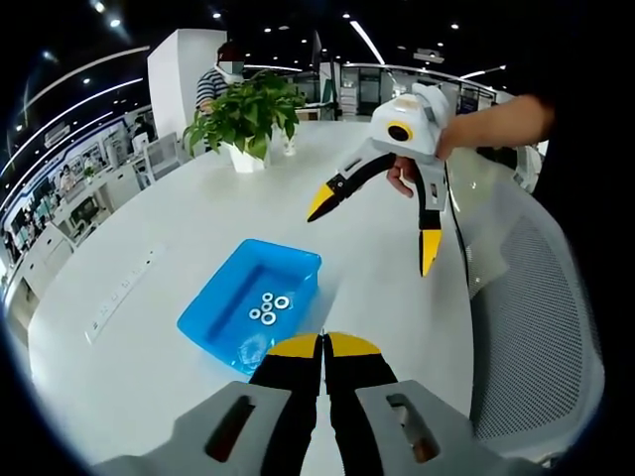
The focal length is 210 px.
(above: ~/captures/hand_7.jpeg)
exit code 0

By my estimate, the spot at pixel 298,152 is 81.6 cm from the camera.
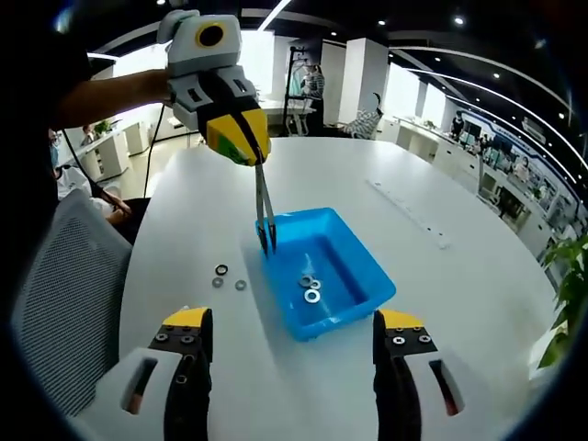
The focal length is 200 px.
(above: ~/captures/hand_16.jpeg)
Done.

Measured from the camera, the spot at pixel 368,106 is 193.7 cm away.
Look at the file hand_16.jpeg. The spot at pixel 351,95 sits 342.0 cm from the camera.
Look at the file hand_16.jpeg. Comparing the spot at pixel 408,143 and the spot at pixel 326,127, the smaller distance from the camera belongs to the spot at pixel 326,127.
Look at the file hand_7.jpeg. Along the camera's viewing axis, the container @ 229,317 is 25.0 cm out.
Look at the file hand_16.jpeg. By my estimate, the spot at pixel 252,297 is 22.8 cm from the camera.
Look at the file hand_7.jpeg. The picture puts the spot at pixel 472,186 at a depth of 234.0 cm.
